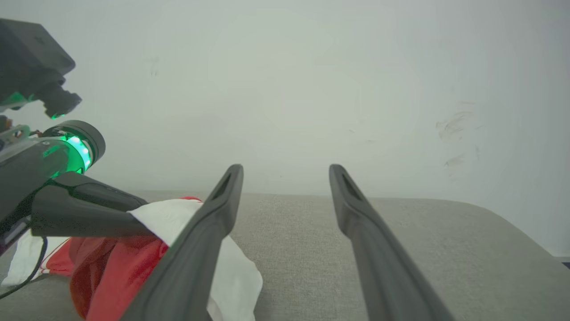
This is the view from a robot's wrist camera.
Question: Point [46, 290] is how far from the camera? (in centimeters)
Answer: It's about 23.5cm away.

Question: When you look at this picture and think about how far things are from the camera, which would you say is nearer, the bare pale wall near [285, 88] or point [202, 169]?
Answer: The bare pale wall near [285, 88] is nearer.

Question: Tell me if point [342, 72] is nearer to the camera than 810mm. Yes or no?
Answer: Yes.

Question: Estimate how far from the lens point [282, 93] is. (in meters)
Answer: It's about 0.528m away.

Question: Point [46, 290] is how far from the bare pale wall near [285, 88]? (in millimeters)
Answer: Close to 518mm.

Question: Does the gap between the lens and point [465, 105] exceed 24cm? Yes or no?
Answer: Yes.

